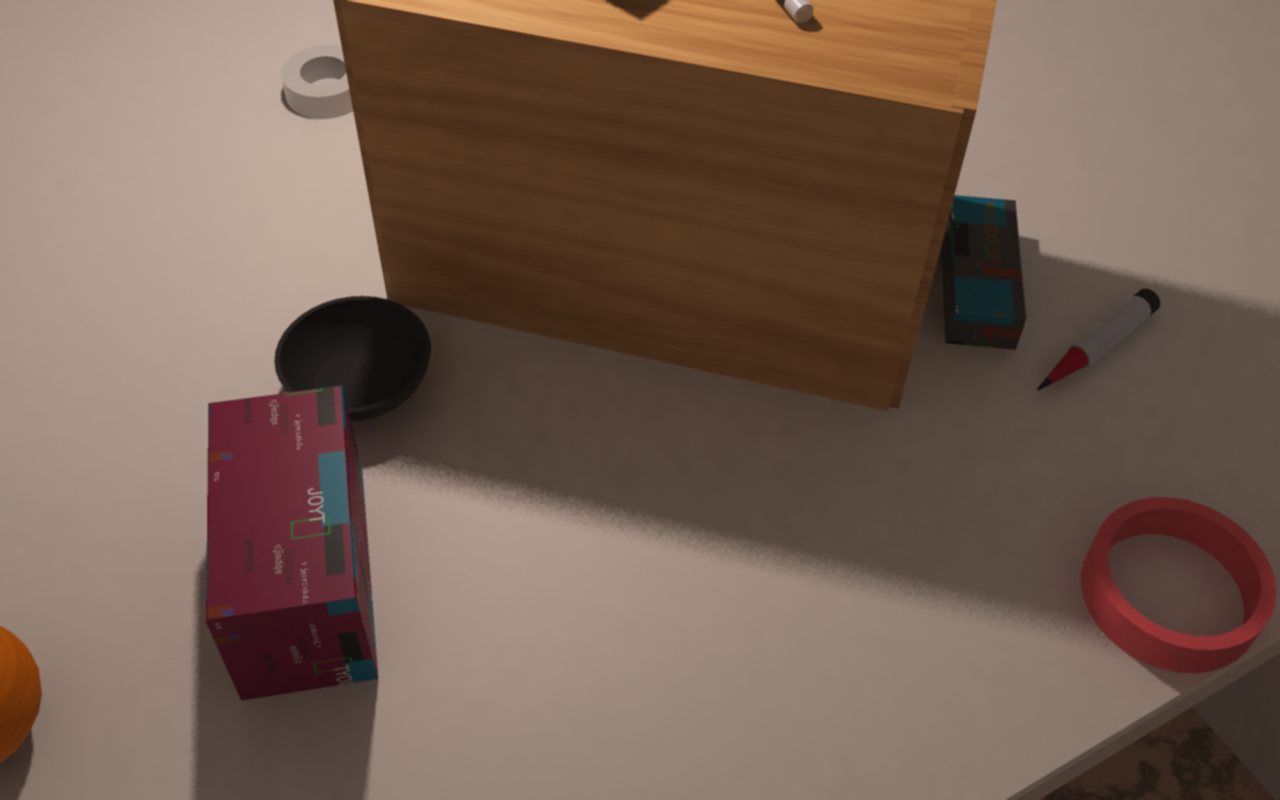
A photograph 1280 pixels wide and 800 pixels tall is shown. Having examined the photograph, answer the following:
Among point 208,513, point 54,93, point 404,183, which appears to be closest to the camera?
point 208,513

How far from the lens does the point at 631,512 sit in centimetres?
74.5

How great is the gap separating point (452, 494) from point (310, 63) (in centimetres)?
37.7

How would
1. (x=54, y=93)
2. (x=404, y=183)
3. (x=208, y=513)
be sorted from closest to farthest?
(x=208, y=513) < (x=404, y=183) < (x=54, y=93)

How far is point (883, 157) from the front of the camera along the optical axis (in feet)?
2.152

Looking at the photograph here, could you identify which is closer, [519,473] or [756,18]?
[756,18]

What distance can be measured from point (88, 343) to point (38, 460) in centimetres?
8.6

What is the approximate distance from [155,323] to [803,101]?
1.378 ft

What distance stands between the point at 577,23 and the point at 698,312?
0.601 ft

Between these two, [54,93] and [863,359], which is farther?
[54,93]

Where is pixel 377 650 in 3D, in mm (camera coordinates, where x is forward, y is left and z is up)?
(690, 131, -125)

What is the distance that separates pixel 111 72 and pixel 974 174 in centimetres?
60.6

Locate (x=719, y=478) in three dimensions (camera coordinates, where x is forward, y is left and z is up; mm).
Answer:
(761, -44, -43)

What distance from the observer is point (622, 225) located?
2.418 feet

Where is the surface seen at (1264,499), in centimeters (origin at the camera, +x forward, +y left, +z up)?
(75.8, -34.4, -5.5)

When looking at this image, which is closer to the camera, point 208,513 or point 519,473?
point 208,513

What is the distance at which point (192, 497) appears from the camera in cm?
74.6

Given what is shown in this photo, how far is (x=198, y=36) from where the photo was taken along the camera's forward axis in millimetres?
1003

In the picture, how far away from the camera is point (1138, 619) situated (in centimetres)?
68.1

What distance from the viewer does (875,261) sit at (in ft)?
2.322

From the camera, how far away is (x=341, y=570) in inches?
24.76

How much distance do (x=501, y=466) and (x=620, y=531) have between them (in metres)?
0.079

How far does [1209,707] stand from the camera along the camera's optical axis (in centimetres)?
158.3
